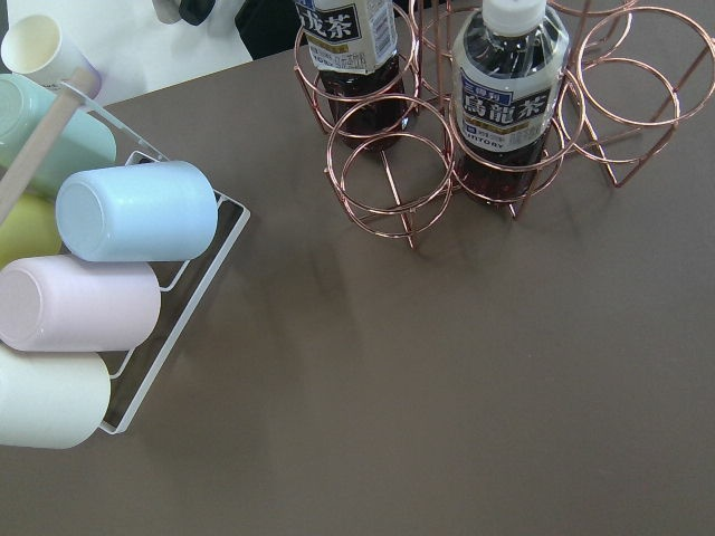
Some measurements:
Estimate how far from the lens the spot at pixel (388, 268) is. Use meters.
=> 0.447
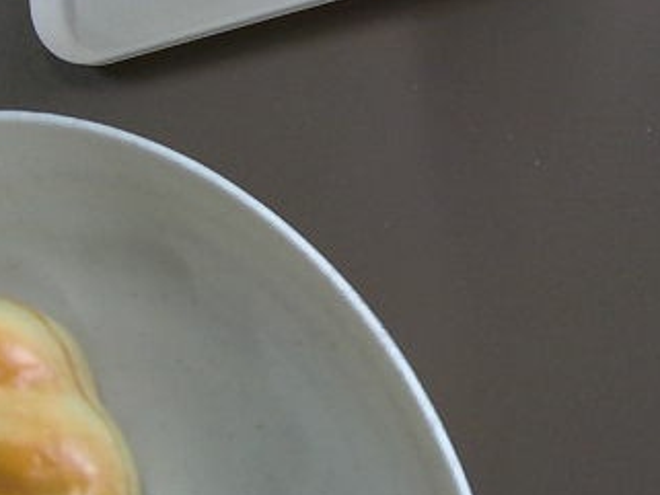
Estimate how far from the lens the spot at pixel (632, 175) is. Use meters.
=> 0.335
